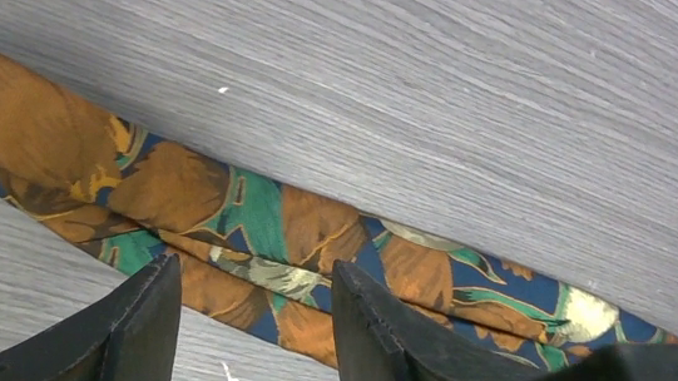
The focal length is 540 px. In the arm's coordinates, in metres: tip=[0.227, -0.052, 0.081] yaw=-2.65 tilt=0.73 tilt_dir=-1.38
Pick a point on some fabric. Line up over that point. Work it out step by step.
Fabric: at (132, 196)
Spot straight below the gripper: (214, 225)
Gap right in the image ≈ -0.031 m
Gap up in the image ≈ 0.013 m
Image right, in the arm's axes = (cos(yaw), sin(yaw)) = (cos(-2.65), sin(-2.65)) = (-0.882, -0.472)
Image up, in the arm's axes = (-sin(yaw), cos(yaw)) = (0.472, -0.882)
Move = gap right · image right + gap up · image up = -0.031 · (-0.882, -0.472) + 0.013 · (0.472, -0.882) = (0.033, 0.003) m
New position = tip + move = (0.227, -0.052) + (0.033, 0.003) = (0.260, -0.049) m
Distance to move = √(0.033² + 0.003²) = 0.033 m
Lined up to begin with (within 0.02 m)? 0.033 ≥ 0.02, so no
